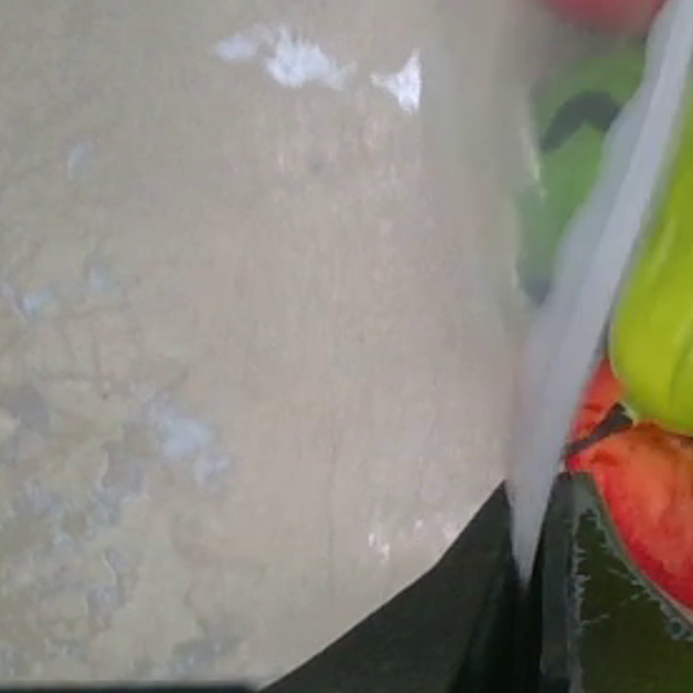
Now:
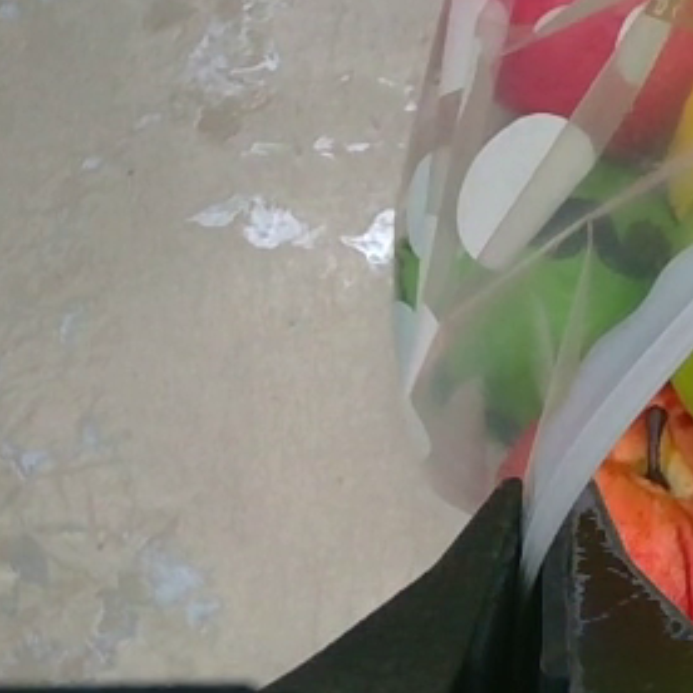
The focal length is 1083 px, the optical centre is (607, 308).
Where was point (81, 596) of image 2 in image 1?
[84, 447]
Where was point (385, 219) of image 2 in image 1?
[420, 59]
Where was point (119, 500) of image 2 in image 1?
[126, 349]
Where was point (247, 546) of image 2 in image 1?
[260, 402]
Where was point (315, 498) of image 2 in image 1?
[333, 355]
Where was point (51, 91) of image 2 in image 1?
out of view
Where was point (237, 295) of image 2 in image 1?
[258, 134]
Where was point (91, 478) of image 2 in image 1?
[97, 324]
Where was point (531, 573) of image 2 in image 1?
on the gripper
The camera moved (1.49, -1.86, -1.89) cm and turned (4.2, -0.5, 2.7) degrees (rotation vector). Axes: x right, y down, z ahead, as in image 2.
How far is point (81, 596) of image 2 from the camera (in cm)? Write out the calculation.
Match in image 1: (84, 447)
Lens distortion: small
Without the rotation = (84, 447) rotated by (-4.2, 0.5, -2.7) degrees = (98, 552)
Disparity in y = 552 − 596 = -44 px
Pixels from centre = 552 − 308 = 244 px
Depth = (focal length × move down − pixels from centre × move ahead) / disparity = (1083 × (-1.86) − 244 × (-1.89)) / (-44) = (-2014.38 − (-461.16)) / (-44) = -1553.22 / (-44) = 35.3 cm
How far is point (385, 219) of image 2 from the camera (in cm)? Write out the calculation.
Match in image 1: (420, 59)
Lens distortion: small
Without the rotation = (420, 59) rotated by (-4.2, 0.5, -2.7) degrees = (423, 150)
Disparity in y = 150 − 219 = -69 px
Pixels from centre = 150 − 308 = -158 px
Depth = (focal length × move down − pixels from centre × move ahead) / disparity = (1083 × (-1.86) − (-158) × (-1.89)) / (-69) = (-2014.38 − 298.62) / (-69) = -2313 / (-69) = 33.5 cm
